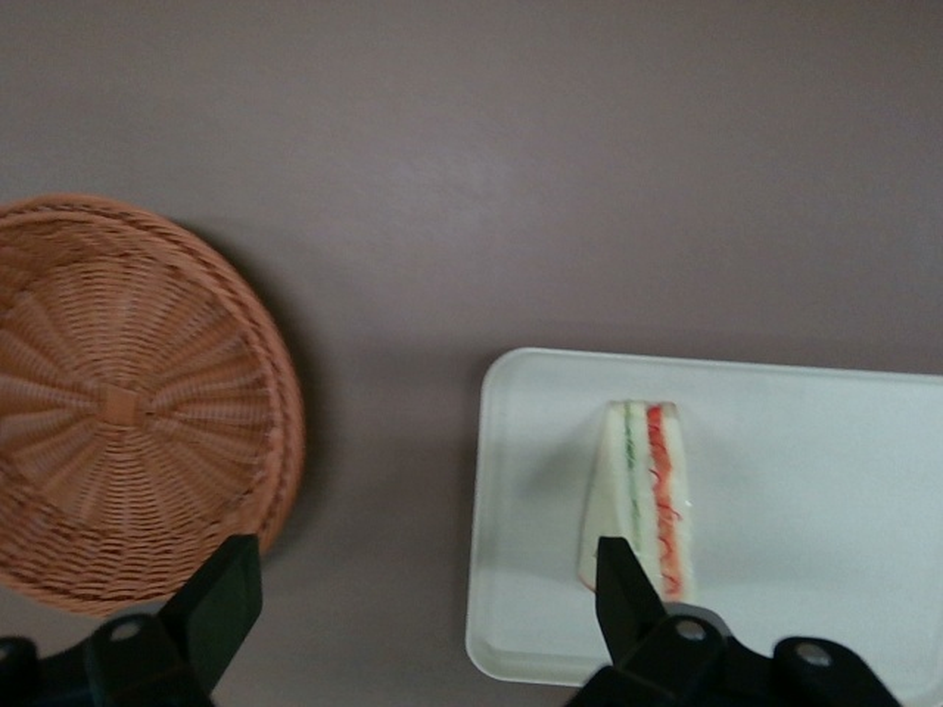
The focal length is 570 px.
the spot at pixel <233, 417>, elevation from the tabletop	1.6 centimeters
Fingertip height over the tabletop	26.1 centimeters
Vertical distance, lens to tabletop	41.4 centimeters
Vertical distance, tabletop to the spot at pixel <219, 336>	1.6 centimeters
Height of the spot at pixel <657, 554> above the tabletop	8.4 centimeters
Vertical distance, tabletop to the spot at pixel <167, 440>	1.6 centimeters
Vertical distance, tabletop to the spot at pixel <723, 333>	0.0 centimeters
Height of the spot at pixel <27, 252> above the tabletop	3.3 centimeters
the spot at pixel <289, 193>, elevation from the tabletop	0.0 centimeters
